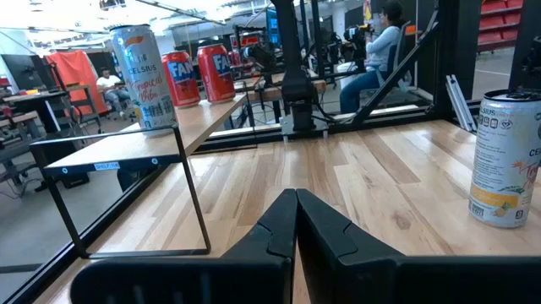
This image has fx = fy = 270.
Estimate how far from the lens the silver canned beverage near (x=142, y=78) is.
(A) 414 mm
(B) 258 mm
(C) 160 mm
(A) 414 mm
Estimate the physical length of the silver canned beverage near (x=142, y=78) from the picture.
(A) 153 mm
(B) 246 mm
(A) 153 mm
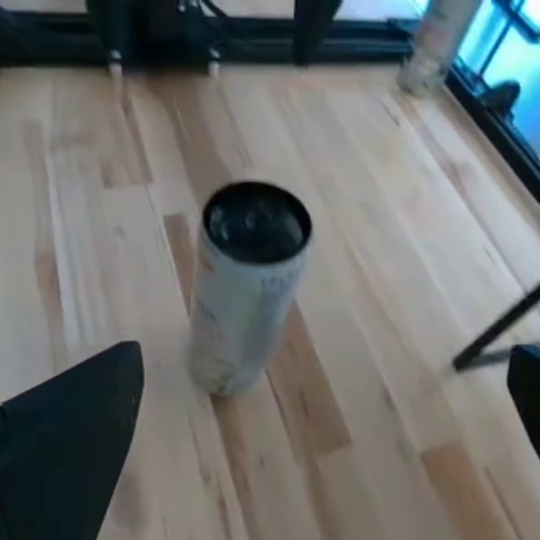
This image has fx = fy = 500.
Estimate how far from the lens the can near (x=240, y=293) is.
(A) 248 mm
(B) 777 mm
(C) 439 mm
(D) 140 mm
(A) 248 mm
